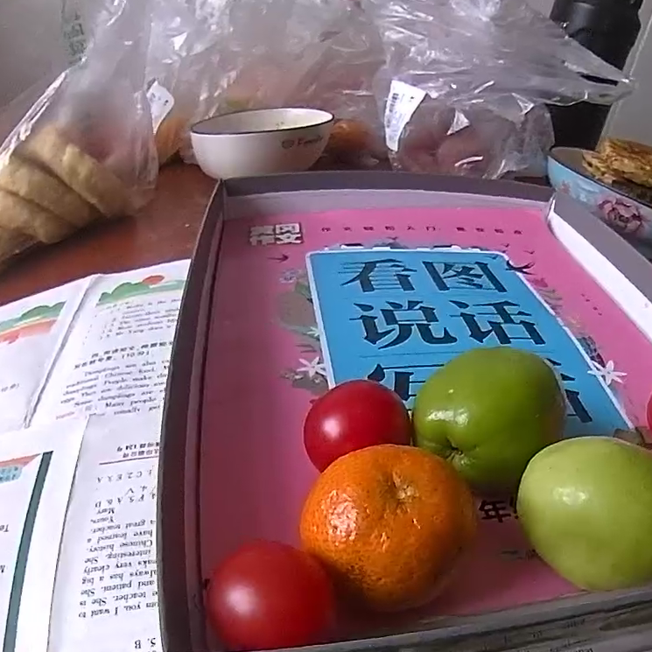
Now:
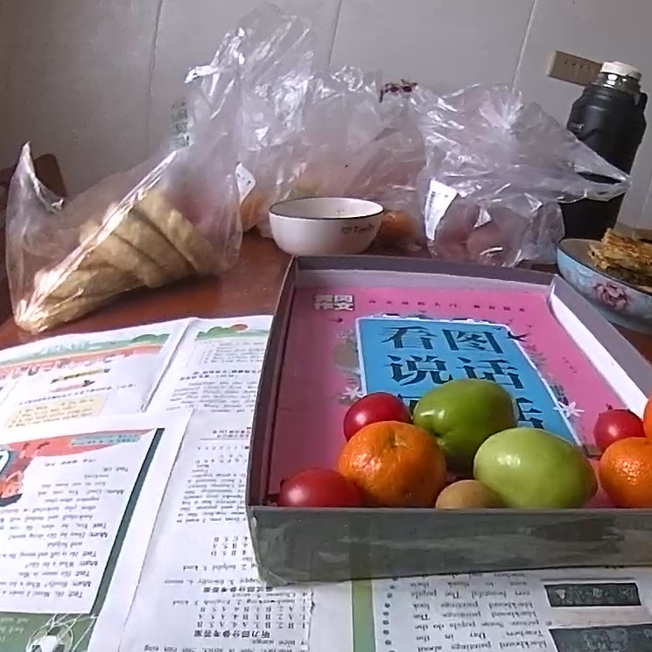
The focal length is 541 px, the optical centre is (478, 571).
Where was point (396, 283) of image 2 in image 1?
[355, 203]
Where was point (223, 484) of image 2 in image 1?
[137, 541]
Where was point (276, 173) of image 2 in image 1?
[200, 87]
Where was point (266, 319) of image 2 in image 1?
[185, 267]
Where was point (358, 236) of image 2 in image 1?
[302, 150]
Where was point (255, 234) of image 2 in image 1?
[176, 162]
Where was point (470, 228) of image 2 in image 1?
[442, 136]
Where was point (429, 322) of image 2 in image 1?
[403, 252]
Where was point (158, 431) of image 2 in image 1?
[45, 456]
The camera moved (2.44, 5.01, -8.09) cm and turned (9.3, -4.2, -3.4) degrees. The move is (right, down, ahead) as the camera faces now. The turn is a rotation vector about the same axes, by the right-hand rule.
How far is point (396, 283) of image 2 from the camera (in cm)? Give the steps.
Same point in image 1: (355, 203)
Lens distortion: too large to triangulate
Depth by eye ≈ 39.6 cm
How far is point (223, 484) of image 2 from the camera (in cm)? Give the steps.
Same point in image 1: (137, 541)
Lens distortion: too large to triangulate
Depth by eye ≈ 23.4 cm
